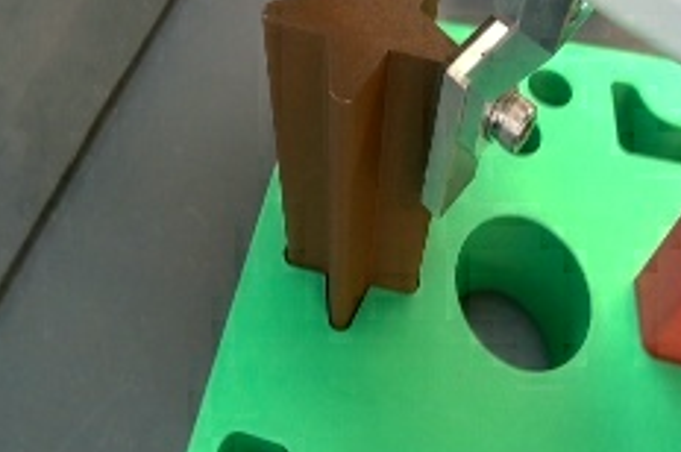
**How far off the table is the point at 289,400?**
around 49 millimetres

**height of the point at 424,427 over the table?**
around 49 millimetres

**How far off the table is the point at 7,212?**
around 15 millimetres

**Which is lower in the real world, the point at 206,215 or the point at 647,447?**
the point at 206,215

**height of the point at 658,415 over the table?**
around 49 millimetres

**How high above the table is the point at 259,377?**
around 49 millimetres

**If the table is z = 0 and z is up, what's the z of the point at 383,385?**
around 49 millimetres

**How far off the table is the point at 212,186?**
around 0 millimetres

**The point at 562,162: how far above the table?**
around 49 millimetres

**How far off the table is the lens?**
around 213 millimetres

